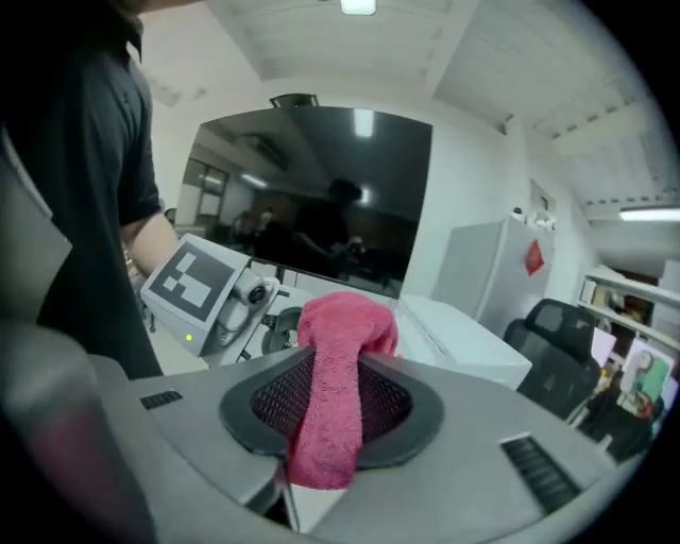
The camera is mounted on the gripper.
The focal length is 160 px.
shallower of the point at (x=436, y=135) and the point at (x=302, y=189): point at (x=302, y=189)
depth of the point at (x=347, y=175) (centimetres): 52.1
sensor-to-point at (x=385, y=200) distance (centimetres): 51.7
